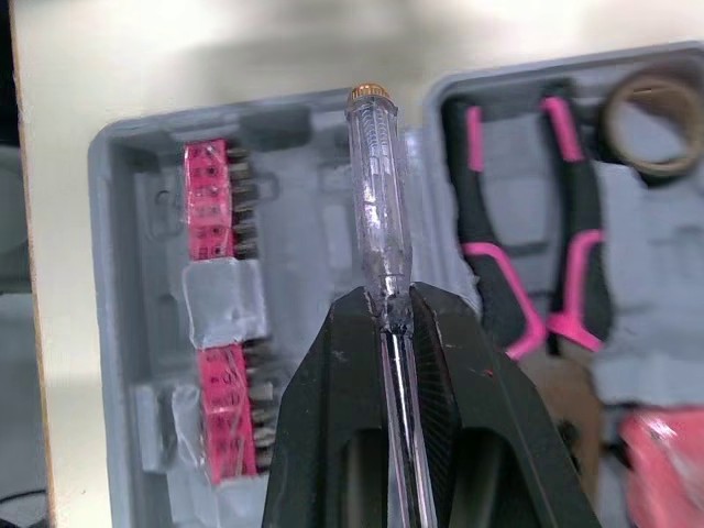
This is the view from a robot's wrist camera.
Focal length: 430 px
How much distance separates the camera from pixel (358, 347) (millimeters)? A rough figure will do. Use a full sentence.
The camera's distance to pixel (358, 347) comes out to 70 mm.
Under 200 mm from the camera, pixel (265, 234)? Return a boolean.
true
From where this photo was taken, how far away is pixel (66, 340) (millimeters)? A rough figure will do. Use a full sentence.
Along the camera's viewing axis, pixel (66, 340) is 173 mm out.
Checking: how far is pixel (58, 299) from my camera right now (millimeters)? A rough figure will do. Use a full sentence.
Seen from the camera, pixel (58, 299) lies at a depth of 175 mm.
